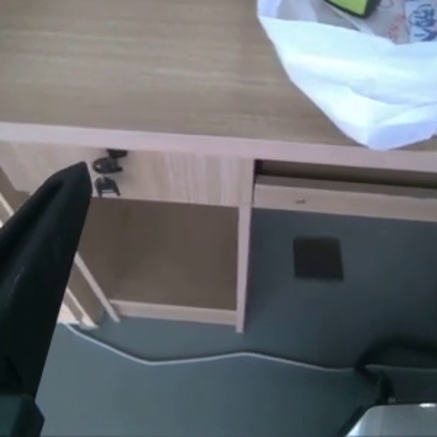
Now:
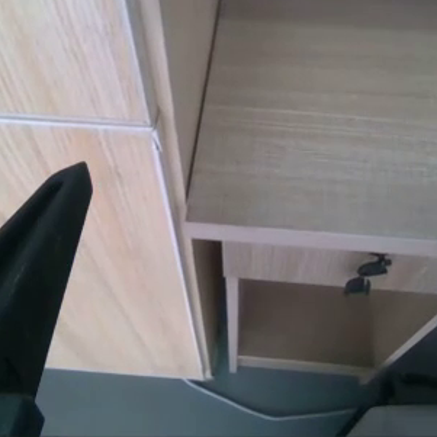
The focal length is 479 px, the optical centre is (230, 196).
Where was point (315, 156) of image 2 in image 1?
[59, 67]
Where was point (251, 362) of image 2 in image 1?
[130, 309]
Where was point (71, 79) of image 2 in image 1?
out of view
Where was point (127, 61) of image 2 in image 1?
out of view
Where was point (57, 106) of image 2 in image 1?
out of view
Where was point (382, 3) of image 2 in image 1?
out of view
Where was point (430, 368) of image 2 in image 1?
[306, 316]
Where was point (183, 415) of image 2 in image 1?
[68, 359]
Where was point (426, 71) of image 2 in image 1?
[186, 3]
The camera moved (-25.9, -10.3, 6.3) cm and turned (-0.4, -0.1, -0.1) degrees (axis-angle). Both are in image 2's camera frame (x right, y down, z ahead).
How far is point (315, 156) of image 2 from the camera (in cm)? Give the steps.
Same point in image 1: (59, 67)
Lens distortion: small
Corrected for the turn = (59, 67) rotated by (0.4, 0.1, 0.1) degrees = (60, 63)
Disparity in x = 60 - 315 = -255 px
Pixels from centre = 60 - 230 = -170 px
Depth = (focal length * move right - pixels from centre * move ahead) / disparity = (479 * (-25.9) - (-170) * 6.3) / (-255) = (-12406.1 - (-1071)) / (-255) = -11335.1 / (-255) = 44.5 cm
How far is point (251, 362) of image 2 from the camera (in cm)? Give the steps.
Same point in image 1: (130, 309)
Lens distortion: small
Corrected for the turn = (130, 309) rotated by (0.4, 0.1, 0.1) degrees = (131, 305)
Disparity in x = 131 - 251 = -120 px
Pixels from centre = 131 - 230 = -99 px
Depth = (focal length * move right - pixels from centre * move ahead) / disparity = (479 * (-25.9) - (-99) * 6.3) / (-120) = (-12406.1 - (-623.7)) / (-120) = -11782.4 / (-120) = 98.2 cm
